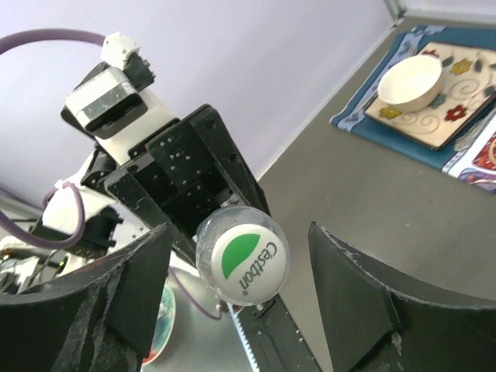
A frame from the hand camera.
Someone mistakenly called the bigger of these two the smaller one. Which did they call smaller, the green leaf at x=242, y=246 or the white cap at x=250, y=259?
The white cap.
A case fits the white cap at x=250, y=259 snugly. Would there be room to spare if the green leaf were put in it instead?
Yes.
